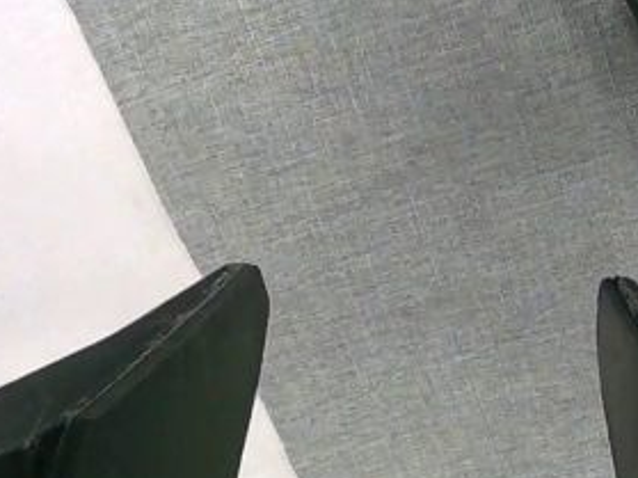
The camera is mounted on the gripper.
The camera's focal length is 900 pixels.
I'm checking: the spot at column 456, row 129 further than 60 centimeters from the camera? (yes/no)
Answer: no
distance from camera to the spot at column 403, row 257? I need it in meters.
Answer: 0.249
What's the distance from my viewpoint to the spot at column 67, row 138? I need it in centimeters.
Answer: 25.8
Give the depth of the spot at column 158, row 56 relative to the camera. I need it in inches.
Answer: 9.6
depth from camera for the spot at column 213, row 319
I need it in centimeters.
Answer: 12.7
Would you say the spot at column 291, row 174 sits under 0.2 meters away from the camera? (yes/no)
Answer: no
